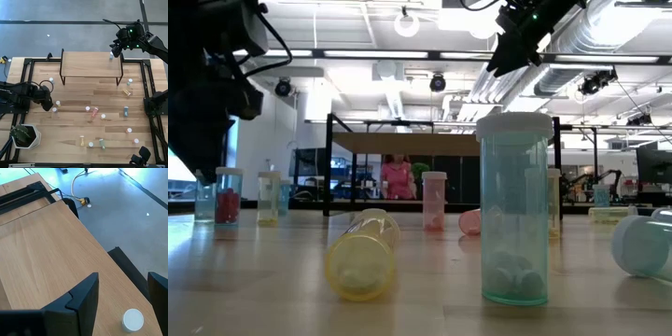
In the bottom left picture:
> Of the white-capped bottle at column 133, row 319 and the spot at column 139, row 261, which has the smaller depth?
the white-capped bottle at column 133, row 319
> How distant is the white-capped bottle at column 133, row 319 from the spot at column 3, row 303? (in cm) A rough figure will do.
38 cm
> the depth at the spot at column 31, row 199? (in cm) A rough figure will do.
65 cm
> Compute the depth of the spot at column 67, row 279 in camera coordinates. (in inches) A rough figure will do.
12 in
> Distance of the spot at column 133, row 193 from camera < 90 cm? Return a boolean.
false
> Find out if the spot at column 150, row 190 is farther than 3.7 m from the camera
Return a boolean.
false
